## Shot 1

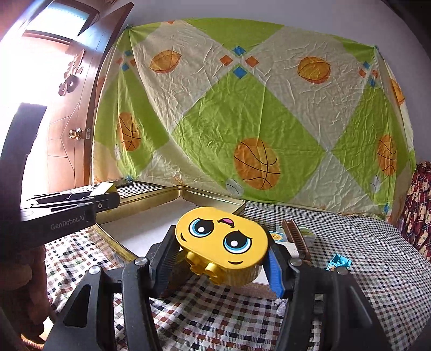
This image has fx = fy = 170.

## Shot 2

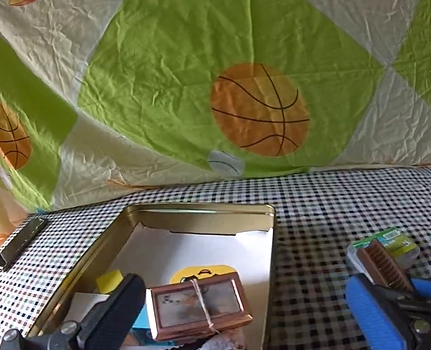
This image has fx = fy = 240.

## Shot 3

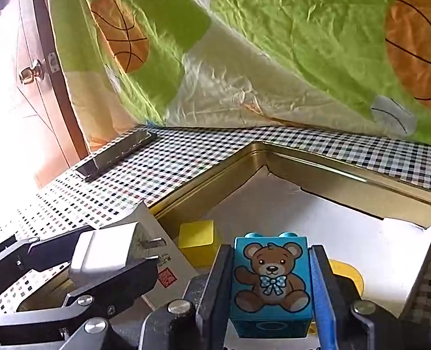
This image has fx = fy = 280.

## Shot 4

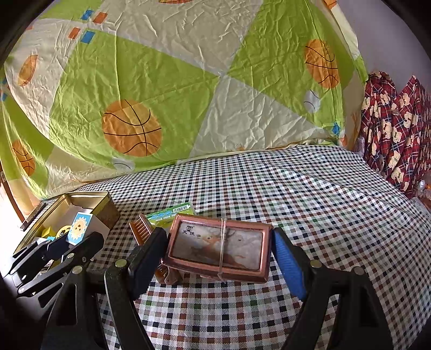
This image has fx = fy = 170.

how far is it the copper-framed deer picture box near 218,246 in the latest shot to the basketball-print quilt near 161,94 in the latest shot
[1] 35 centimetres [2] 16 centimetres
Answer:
[1] 35 centimetres
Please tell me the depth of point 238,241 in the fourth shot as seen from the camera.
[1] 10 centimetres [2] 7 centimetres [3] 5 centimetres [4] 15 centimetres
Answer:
[1] 10 centimetres
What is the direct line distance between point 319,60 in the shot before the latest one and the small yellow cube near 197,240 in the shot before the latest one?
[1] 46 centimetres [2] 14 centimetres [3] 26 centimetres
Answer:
[3] 26 centimetres
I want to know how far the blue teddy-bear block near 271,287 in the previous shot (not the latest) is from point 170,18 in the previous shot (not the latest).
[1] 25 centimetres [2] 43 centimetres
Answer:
[2] 43 centimetres
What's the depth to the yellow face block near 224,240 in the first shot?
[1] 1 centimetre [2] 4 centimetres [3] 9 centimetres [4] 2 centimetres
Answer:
[3] 9 centimetres
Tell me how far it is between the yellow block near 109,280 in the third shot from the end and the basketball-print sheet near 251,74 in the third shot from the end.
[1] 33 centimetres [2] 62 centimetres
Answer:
[1] 33 centimetres
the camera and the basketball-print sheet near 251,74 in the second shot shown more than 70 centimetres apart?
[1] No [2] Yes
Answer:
[1] No
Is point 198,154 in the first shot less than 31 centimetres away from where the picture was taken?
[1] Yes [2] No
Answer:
[2] No
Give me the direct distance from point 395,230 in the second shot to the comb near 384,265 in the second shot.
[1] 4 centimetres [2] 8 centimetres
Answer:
[2] 8 centimetres
